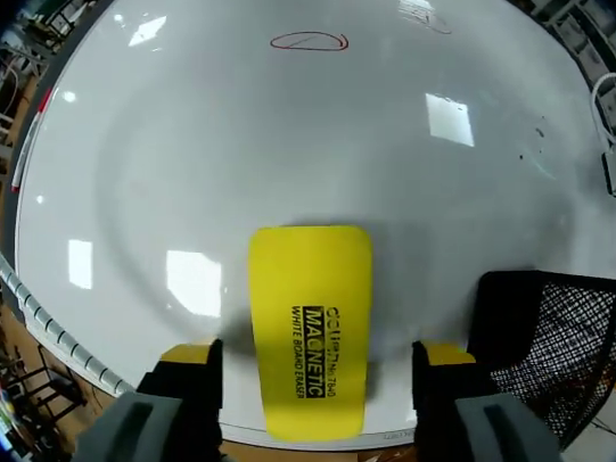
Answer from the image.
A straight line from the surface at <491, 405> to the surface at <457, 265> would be 9.3 centimetres long.
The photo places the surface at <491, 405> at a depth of 3.8 centimetres.
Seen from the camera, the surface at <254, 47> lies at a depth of 12.7 centimetres.
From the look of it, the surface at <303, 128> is 12.3 centimetres from the camera.
